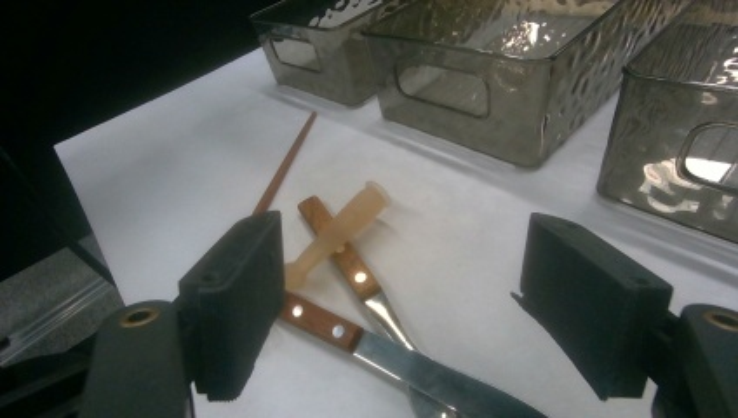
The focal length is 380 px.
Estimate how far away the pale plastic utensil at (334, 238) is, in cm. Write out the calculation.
True span ≈ 1.7 cm
Edge pixels: (323, 226), (343, 247)
Span in the image = √((343 - 323)² + (247 - 226)²) = 29 px
Distance from the camera = focal length × true span / span in the image = 380 × 1.7 / 29 = 22.3 cm
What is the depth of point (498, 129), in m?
0.245
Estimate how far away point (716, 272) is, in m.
0.176
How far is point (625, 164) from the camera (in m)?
0.195
